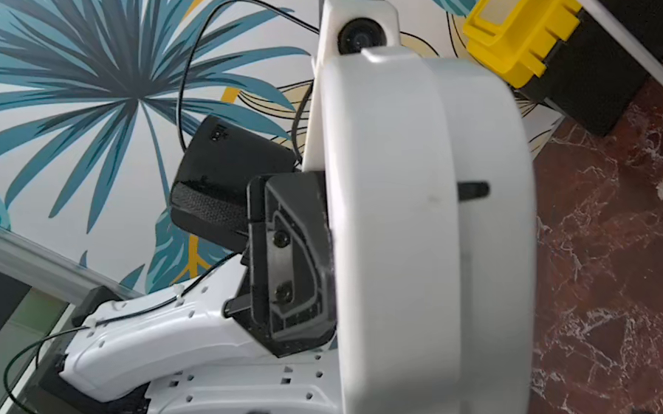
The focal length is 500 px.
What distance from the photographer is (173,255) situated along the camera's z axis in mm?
776

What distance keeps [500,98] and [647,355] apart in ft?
1.252

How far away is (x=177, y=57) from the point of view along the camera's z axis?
664 millimetres

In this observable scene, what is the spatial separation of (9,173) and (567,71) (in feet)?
2.247

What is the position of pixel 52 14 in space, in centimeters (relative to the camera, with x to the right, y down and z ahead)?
(-31.1, -21.1, 64.3)

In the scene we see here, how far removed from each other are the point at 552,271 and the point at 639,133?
0.173 meters

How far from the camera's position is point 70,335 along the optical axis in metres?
0.499

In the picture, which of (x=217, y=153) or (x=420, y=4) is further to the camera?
(x=420, y=4)

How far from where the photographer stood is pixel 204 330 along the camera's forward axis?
1.321ft

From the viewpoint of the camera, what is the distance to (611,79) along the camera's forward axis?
19.56 inches

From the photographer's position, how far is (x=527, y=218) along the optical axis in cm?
9.2

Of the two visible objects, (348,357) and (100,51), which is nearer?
(348,357)

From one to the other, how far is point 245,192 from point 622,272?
349 millimetres

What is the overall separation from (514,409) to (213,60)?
2.056 feet

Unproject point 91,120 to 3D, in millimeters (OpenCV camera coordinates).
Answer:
(-286, -105, 696)

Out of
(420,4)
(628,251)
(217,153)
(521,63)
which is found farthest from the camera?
(420,4)

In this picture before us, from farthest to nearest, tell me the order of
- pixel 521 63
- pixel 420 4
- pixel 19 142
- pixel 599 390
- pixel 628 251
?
1. pixel 19 142
2. pixel 420 4
3. pixel 521 63
4. pixel 628 251
5. pixel 599 390

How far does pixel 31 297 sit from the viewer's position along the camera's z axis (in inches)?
36.07

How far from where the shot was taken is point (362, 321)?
0.305ft

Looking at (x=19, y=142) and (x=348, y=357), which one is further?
(x=19, y=142)

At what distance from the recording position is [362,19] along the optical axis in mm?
224

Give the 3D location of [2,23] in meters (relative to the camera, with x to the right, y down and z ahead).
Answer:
(-0.361, -0.199, 0.647)

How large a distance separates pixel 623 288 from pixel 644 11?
0.279 m
